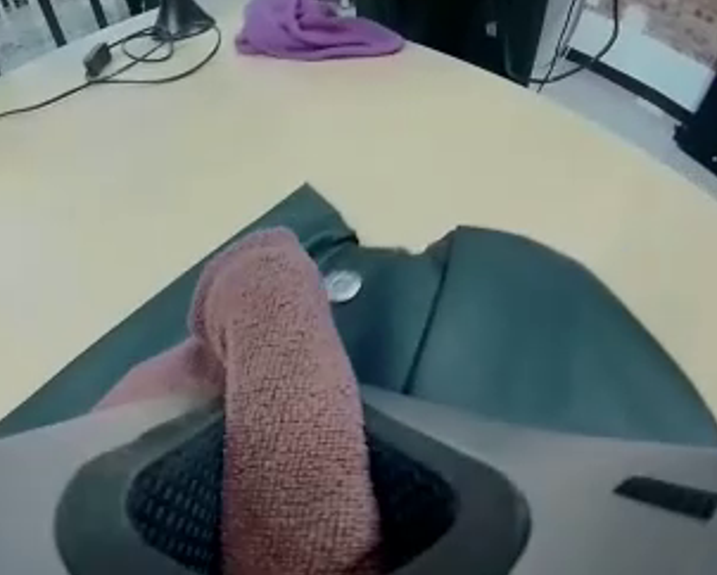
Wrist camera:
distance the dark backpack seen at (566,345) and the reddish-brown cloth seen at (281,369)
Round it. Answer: 10 centimeters.
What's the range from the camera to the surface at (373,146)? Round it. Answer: 26 centimeters.
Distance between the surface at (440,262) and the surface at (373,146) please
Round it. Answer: 14 centimeters.
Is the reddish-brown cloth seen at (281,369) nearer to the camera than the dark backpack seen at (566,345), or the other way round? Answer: The reddish-brown cloth.
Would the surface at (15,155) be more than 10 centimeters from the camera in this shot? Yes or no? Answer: Yes.
